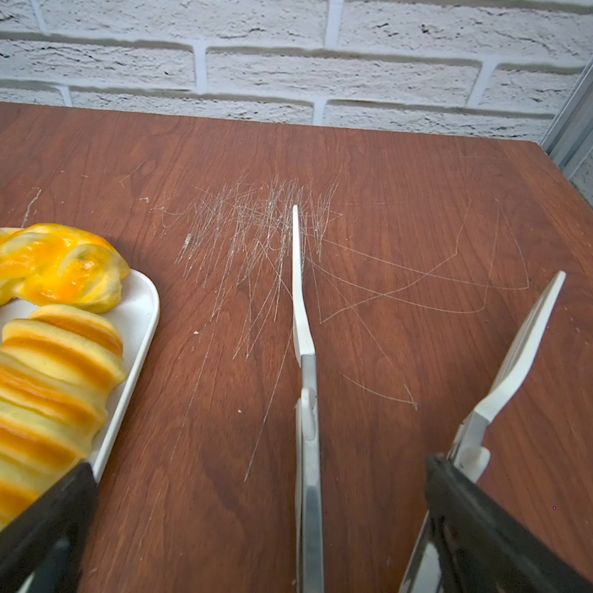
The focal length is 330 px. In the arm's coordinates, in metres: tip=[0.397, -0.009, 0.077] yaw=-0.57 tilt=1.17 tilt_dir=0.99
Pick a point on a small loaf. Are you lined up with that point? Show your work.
Small loaf: pixel (14, 429)
Spot straight below the gripper: (260, 519)
Gap right in the image ≈ -0.097 m
Gap up in the image ≈ 0.021 m
Image right, in the arm's axes = (cos(yaw), sin(yaw)) = (cos(-0.57), sin(-0.57)) = (0.842, -0.540)
Image up, in the arm's axes = (-sin(yaw), cos(yaw)) = (0.540, 0.842)
Move = gap right · image right + gap up · image up = -0.097 · (0.842, -0.540) + 0.021 · (0.540, 0.842) = (-0.070, 0.070) m
Target = tip + move = (0.397, -0.009) + (-0.070, 0.070) = (0.327, 0.061) m
Length of the move = √((-0.070)² + 0.070²) = 0.099 m
Lined up (within 0.02 m)? 0.099 ≥ 0.02, so no
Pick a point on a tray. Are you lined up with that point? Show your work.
Tray: pixel (136, 316)
Spot straight below the gripper: (260, 519)
Gap right in the image ≈ -0.076 m
Gap up in the image ≈ 0.094 m
Image right, in the arm's axes = (cos(yaw), sin(yaw)) = (cos(-0.57), sin(-0.57)) = (0.842, -0.540)
Image up, in the arm's axes = (-sin(yaw), cos(yaw)) = (0.540, 0.842)
Move = gap right · image right + gap up · image up = -0.076 · (0.842, -0.540) + 0.094 · (0.540, 0.842) = (-0.013, 0.120) m
Target = tip + move = (0.397, -0.009) + (-0.013, 0.120) = (0.384, 0.111) m
Length of the move = √((-0.013)² + 0.120²) = 0.121 m
Lined up (within 0.02 m)? 0.121 ≥ 0.02, so no
